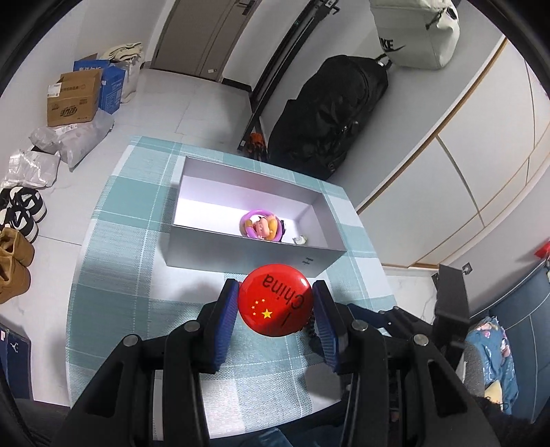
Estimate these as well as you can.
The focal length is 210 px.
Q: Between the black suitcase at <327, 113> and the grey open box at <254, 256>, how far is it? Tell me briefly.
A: Somewhere around 439 mm.
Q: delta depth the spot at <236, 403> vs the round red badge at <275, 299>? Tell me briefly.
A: 25 mm.
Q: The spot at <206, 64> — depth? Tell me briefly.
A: Maybe 1656 mm.
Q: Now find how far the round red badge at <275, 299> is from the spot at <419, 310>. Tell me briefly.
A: ~1474 mm
